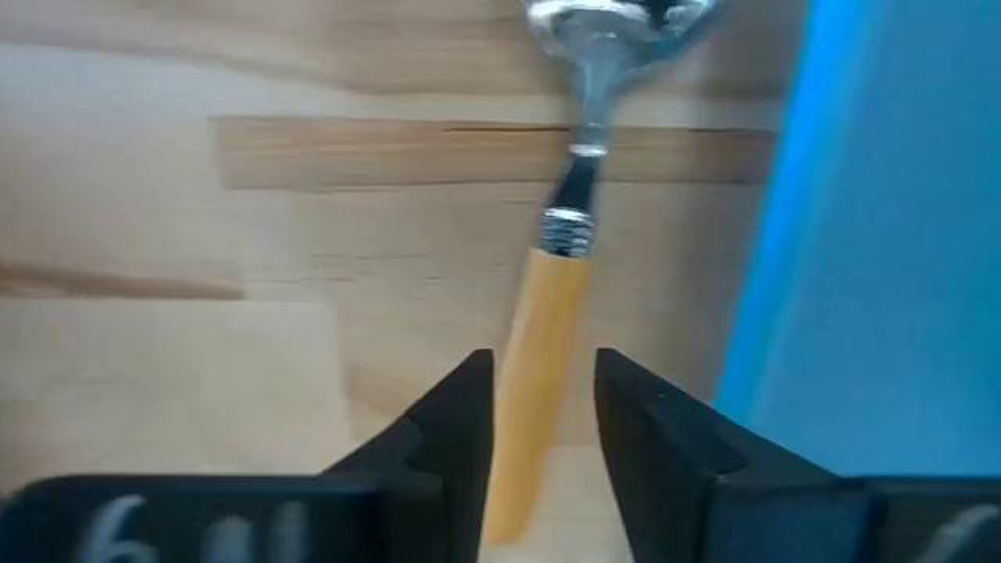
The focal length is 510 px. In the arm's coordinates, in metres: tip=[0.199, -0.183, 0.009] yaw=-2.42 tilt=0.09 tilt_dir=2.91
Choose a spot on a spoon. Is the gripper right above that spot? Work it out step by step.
Spoon: at (546, 297)
Going straight down, the gripper lands at: (541, 332)
Error right in the image ≈ 0.002 m
Error up in the image ≈ 0.009 m
Image right, in the arm's axes = (cos(yaw), sin(yaw)) = (cos(-2.42), sin(-2.42)) = (-0.751, -0.661)
Image up, in the arm's axes = (-sin(yaw), cos(yaw)) = (0.661, -0.751)
Move = error right × image right + error up × image up = 0.002 × (-0.751, -0.661) + 0.009 × (0.661, -0.751) = (0.004, -0.008) m
New position = tip + move = (0.199, -0.183) + (0.004, -0.008) = (0.203, -0.191) m
Distance to move = √(0.004² + (-0.008)²) = 0.009 m
Lined up (within 0.02 m)? 0.009 < 0.02, so yes
